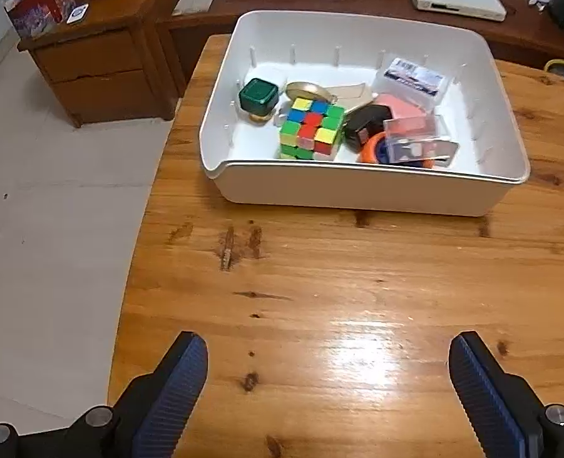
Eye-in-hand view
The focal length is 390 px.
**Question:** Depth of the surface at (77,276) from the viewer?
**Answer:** I'd estimate 105.4 cm.

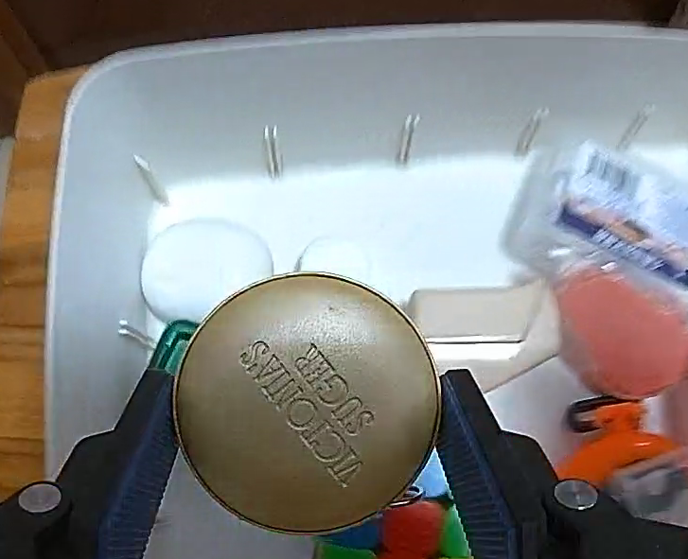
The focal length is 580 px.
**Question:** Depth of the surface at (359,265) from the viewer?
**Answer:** I'd estimate 23.2 cm.

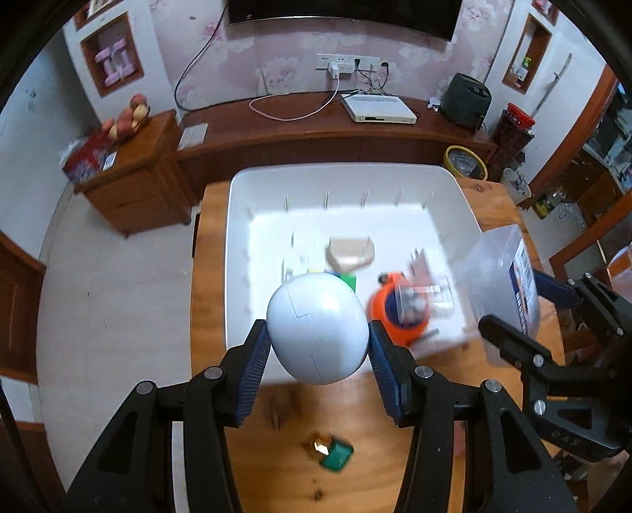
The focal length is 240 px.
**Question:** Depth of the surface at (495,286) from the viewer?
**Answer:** I'd estimate 11.6 cm.

